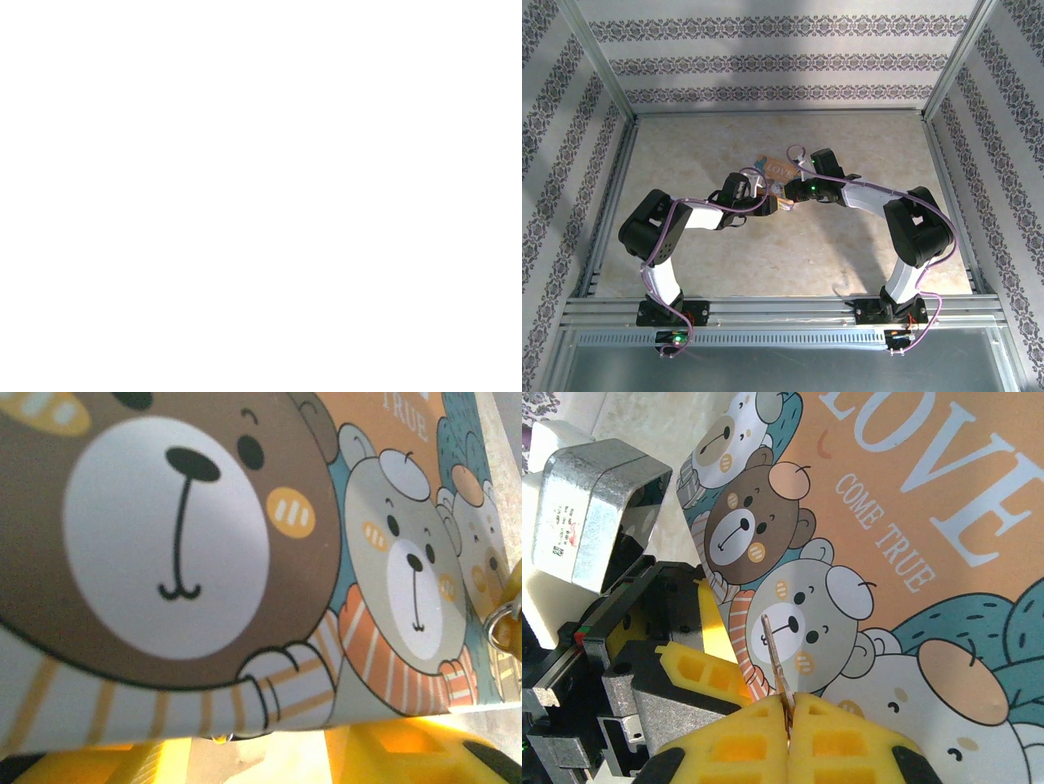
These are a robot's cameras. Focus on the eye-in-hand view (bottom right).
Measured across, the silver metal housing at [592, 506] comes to 3.8 cm.
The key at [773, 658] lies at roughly 10.2 cm from the camera.
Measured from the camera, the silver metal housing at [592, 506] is 8.7 cm away.
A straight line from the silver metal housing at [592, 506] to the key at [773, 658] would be 6.8 cm long.
